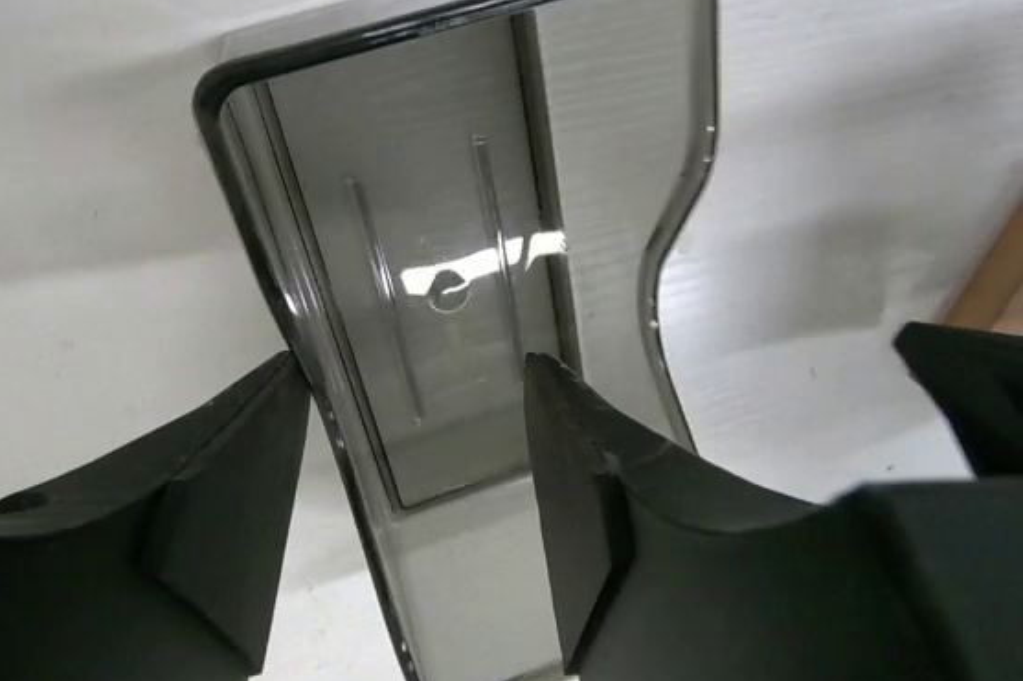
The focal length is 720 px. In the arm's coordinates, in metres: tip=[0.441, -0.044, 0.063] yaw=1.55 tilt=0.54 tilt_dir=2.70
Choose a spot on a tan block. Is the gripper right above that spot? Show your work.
Tan block: pixel (996, 270)
Spot straight below the gripper: (378, 288)
Offset right in the image: about 0.209 m
Offset up in the image: about -0.016 m (as if seen from straight overhead; perspective puts the point's pixel above the landing spot)
Image right, in the arm's axes = (cos(yaw), sin(yaw)) = (cos(1.55), sin(1.55)) = (0.021, 1.000)
Image up, in the arm's axes = (-sin(yaw), cos(yaw)) = (-1.000, 0.021)
Move = offset right * image right + offset up * image up = 0.209 * (0.021, 1.000) + (-0.016) * (-1.000, 0.021) = (0.020, 0.209) m
Goal = tip + move = (0.441, -0.044) + (0.020, 0.209) = (0.461, 0.165) m
Length of the move = sqrt(0.020^2 + 0.209^2) = 0.210 m
Lined up (within 0.02 m)? 0.210 >= 0.02, so no
